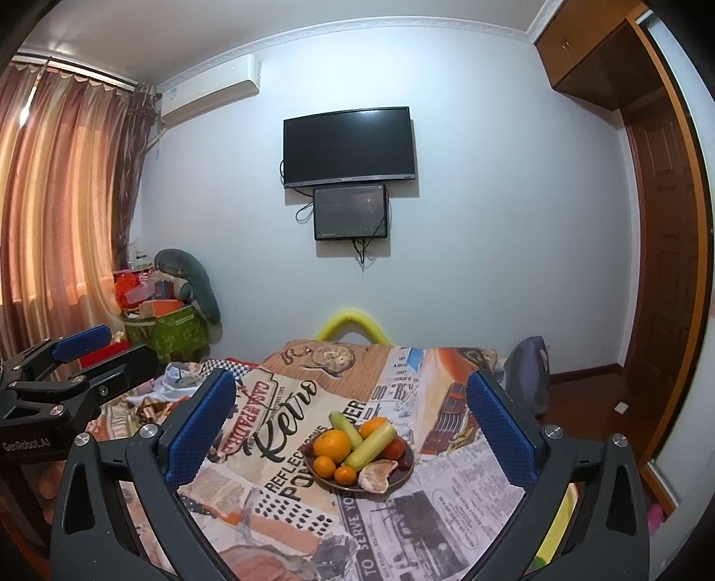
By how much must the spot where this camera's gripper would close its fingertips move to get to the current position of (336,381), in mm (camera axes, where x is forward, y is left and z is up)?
(585, 37, -191)

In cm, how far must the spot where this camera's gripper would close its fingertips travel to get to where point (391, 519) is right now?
34.3

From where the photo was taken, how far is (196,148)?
1.543 m

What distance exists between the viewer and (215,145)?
1520 mm

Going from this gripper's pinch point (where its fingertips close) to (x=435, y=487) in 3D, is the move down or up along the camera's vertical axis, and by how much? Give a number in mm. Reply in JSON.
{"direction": "down", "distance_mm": 276}

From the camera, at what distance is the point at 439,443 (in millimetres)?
467

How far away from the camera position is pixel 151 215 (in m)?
1.693

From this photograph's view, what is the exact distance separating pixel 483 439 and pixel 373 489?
0.839 feet

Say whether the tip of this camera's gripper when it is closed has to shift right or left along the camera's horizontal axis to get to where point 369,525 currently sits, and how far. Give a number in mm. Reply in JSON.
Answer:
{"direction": "right", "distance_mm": 27}

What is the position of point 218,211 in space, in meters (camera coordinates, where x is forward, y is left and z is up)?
(1.600, 0.856, 0.550)

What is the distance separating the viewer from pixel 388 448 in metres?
0.432

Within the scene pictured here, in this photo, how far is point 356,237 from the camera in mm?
1432

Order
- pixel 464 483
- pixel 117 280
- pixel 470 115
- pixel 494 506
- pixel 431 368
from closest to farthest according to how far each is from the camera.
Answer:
pixel 494 506
pixel 464 483
pixel 431 368
pixel 470 115
pixel 117 280

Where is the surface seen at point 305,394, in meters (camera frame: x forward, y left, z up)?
(0.631, 0.107, -0.238)

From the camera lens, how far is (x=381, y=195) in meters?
1.360

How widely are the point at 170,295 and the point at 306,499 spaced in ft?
5.175

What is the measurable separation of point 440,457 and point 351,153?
140.9cm

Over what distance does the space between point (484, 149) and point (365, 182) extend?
2.390ft

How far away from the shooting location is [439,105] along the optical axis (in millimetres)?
1263

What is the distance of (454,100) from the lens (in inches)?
48.74

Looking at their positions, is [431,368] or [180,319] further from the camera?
[180,319]

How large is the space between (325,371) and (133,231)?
2058mm

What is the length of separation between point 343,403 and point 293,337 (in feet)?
3.591

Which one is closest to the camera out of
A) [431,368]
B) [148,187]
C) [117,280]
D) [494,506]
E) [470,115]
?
[494,506]

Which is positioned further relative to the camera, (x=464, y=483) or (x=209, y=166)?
(x=209, y=166)

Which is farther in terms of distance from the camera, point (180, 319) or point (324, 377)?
point (180, 319)

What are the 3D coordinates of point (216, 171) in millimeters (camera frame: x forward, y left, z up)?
(1552, 885, 825)
